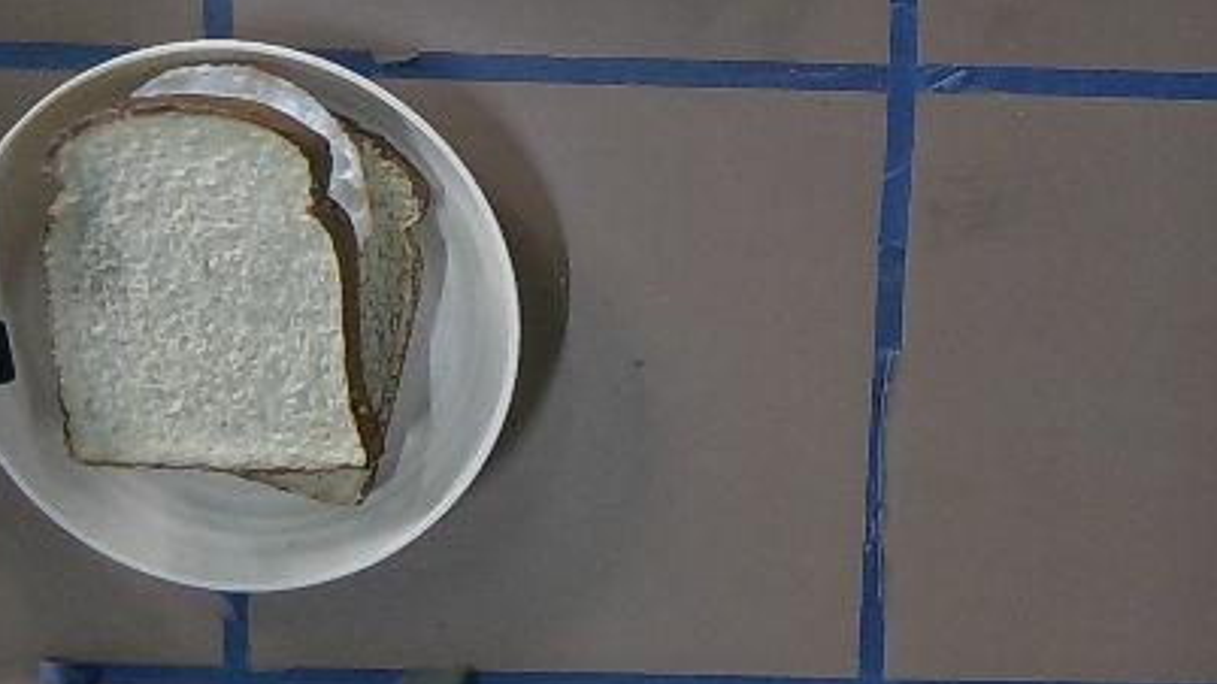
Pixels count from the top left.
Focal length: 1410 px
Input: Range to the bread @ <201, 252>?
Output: 46.4 cm
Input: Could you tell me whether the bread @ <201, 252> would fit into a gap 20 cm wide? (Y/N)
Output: Y
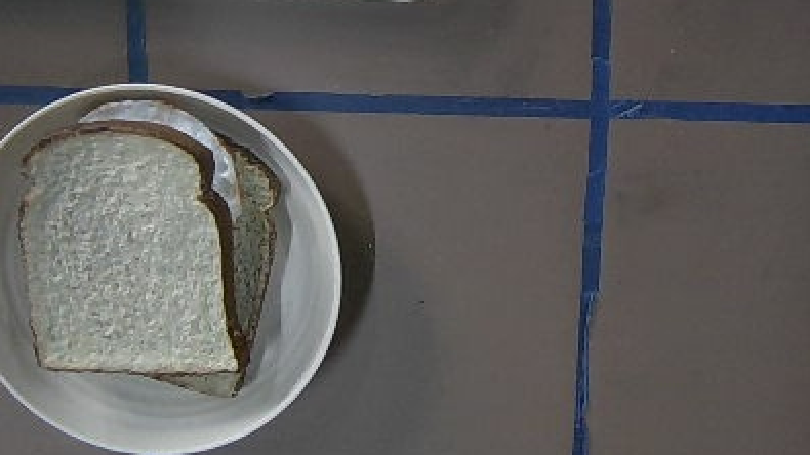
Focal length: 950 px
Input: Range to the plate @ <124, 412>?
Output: 51.7 cm
